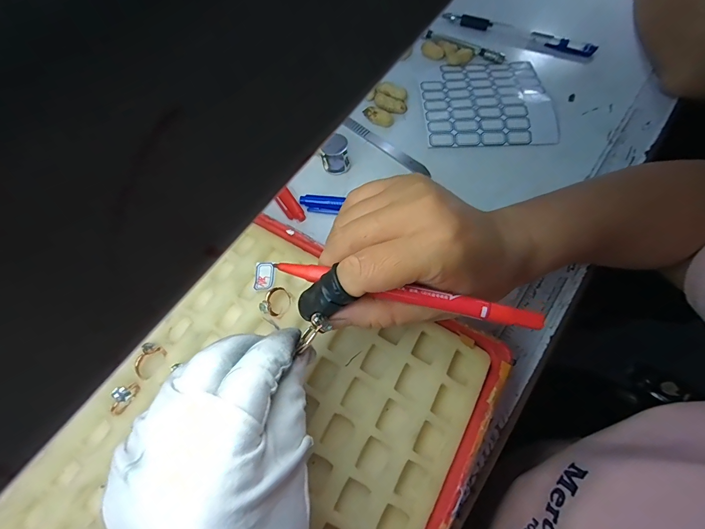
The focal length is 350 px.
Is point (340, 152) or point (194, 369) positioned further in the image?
point (340, 152)

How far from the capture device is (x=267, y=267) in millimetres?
253

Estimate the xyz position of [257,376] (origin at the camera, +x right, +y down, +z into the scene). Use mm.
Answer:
(-39, 46, 144)

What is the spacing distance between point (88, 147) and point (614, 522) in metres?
0.60

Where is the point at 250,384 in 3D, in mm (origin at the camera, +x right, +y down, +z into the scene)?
(-41, 48, 140)

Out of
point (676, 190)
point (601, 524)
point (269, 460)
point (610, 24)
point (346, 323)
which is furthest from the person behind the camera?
point (610, 24)

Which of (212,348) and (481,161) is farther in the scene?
(481,161)

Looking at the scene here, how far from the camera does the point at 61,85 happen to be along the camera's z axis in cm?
40.8

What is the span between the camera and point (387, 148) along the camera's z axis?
0.32 metres

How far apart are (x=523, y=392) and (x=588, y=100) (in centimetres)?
28.8

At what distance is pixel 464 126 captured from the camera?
0.32 m

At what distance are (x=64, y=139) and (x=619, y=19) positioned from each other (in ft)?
2.15

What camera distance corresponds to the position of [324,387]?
0.23 meters

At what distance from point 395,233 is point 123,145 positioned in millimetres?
447

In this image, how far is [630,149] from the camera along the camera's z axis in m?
0.32

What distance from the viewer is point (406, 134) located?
32.8 cm

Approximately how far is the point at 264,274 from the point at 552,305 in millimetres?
216

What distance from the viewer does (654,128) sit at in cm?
32.6

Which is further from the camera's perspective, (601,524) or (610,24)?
(610,24)

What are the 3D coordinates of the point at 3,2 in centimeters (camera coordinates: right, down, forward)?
(-35.7, -26.8, 36.1)

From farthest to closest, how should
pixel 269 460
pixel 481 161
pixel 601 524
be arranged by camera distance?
pixel 481 161 > pixel 601 524 > pixel 269 460

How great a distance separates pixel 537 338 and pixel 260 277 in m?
0.20

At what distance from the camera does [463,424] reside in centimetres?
21.8
